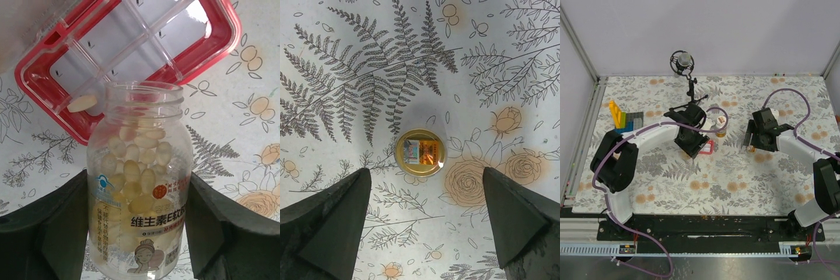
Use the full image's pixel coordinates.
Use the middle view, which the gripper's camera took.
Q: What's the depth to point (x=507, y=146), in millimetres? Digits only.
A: 185
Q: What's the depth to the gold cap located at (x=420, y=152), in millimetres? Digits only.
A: 181
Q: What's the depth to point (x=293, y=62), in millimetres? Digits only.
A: 192
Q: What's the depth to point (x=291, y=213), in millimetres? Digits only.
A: 84
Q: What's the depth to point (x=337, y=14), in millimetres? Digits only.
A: 177
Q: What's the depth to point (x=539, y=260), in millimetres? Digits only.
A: 74
